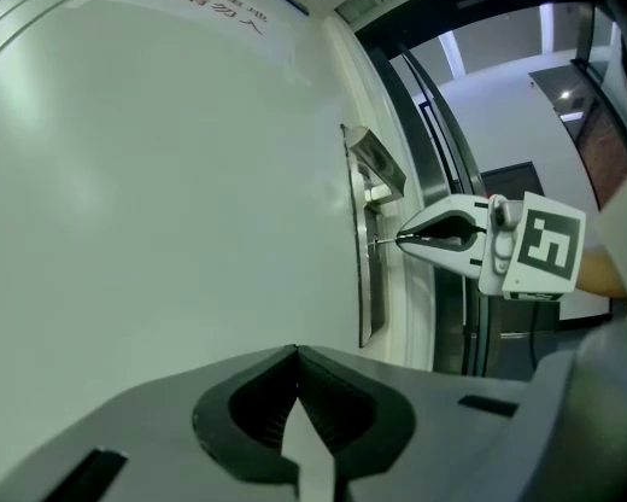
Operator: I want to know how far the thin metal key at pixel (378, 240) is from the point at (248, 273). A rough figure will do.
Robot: 0.20 m
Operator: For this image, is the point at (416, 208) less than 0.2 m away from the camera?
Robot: no
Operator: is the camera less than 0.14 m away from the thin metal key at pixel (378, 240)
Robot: no
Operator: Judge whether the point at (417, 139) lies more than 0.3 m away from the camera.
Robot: yes
